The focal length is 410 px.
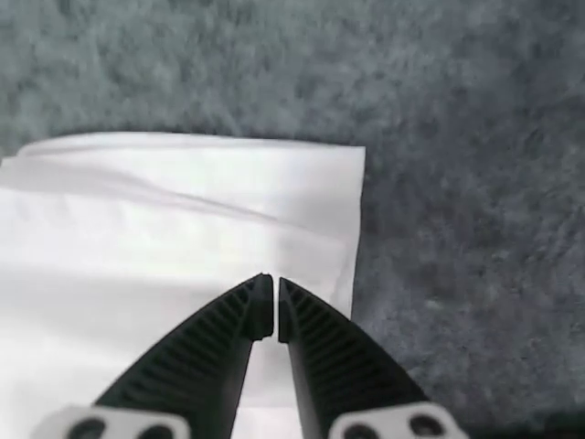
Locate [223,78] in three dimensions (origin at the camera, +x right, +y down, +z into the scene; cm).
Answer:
(-2.3, -4.2, 12.3)

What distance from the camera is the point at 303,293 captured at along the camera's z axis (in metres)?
0.124

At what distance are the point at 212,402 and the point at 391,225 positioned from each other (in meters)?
0.082

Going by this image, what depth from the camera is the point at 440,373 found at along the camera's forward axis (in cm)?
15.8

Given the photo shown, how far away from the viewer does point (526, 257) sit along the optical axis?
0.471ft

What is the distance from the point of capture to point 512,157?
13.2 centimetres

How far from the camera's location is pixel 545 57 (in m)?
0.123

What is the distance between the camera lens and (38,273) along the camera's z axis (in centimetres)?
14.1

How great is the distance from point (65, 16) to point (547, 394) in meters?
0.212

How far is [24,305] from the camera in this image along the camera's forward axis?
14.4 centimetres

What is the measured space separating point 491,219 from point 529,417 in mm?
88

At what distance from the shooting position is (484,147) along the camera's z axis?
0.131 m

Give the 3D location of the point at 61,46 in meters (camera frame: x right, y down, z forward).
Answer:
(-0.069, -0.050, 0.119)

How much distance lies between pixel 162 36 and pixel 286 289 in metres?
0.083

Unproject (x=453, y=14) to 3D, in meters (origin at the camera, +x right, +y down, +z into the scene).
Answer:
(0.044, -0.059, 0.119)

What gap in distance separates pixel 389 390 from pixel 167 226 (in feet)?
0.288

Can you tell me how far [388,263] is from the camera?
0.470ft

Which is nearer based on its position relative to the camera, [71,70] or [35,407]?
[71,70]

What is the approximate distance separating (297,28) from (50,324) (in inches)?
5.12
